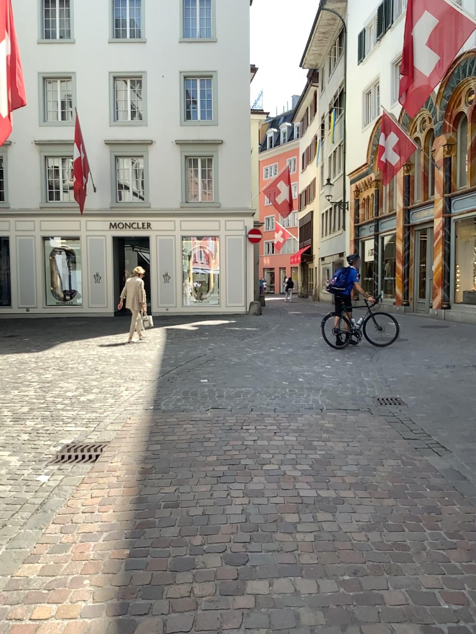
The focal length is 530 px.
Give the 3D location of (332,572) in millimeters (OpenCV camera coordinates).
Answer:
(441, 1216, 2508)

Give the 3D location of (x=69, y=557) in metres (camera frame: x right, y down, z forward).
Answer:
(-0.86, 1.22, 2.68)

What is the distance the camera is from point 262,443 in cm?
441

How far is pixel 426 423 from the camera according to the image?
16.1ft

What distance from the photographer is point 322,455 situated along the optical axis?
4.09 m

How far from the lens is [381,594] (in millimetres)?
2344

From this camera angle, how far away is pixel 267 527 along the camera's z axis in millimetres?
2941

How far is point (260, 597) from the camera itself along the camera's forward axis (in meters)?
2.32

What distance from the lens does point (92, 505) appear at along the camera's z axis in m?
3.27

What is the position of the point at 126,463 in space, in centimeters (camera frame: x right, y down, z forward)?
(-85, 112, 400)

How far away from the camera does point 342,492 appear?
3.41m

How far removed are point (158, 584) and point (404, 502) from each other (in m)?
1.63

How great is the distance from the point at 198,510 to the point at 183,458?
3.03 feet

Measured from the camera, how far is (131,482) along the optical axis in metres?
3.62
